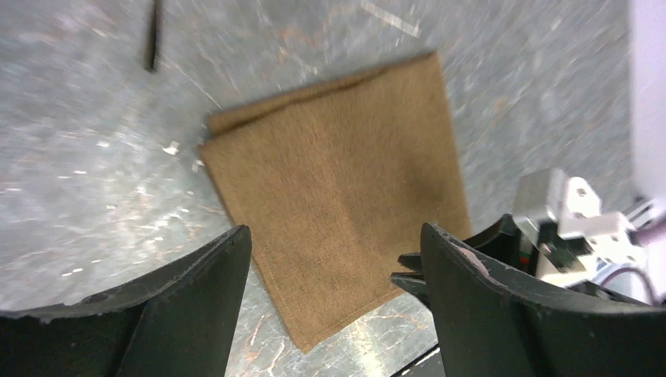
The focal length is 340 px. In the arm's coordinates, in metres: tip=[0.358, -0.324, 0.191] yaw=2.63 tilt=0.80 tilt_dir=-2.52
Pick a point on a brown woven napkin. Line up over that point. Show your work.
Brown woven napkin: pixel (331, 157)
Spot straight below the gripper: (260, 181)
Error right in the image ≈ 0.068 m
Error up in the image ≈ 0.018 m
Image right, in the arm's axes = (cos(yaw), sin(yaw)) = (cos(2.63), sin(2.63)) = (-0.872, 0.490)
Image up, in the arm's axes = (-sin(yaw), cos(yaw)) = (-0.490, -0.872)
Move = error right × image right + error up × image up = 0.068 × (-0.872, 0.490) + 0.018 × (-0.490, -0.872) = (-0.068, 0.018) m
Goal = tip + move = (0.358, -0.324) + (-0.068, 0.018) = (0.290, -0.306) m
Distance to move = √((-0.068)² + 0.018²) = 0.070 m
Already lined up (within 0.02 m)? 0.070 ≥ 0.02, so no
